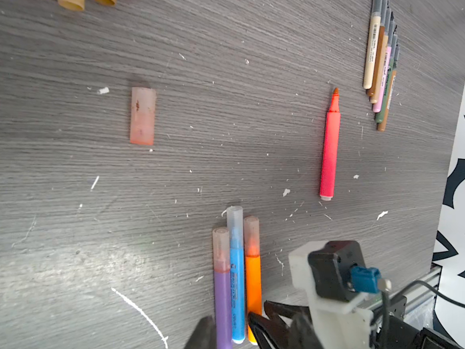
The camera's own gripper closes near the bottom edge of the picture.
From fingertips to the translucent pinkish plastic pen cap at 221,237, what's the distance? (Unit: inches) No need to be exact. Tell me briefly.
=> 6 in in a straight line.
